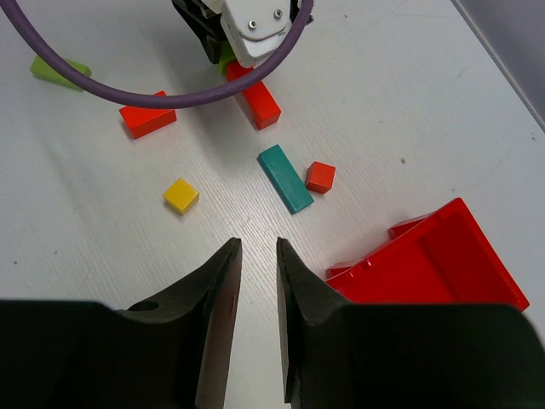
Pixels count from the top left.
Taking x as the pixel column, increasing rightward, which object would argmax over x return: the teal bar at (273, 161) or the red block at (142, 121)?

The teal bar

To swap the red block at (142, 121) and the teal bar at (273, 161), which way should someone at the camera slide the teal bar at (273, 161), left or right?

Left

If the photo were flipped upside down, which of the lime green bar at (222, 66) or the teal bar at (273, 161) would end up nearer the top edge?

The teal bar

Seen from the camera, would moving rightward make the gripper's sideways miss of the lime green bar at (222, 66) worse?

Yes

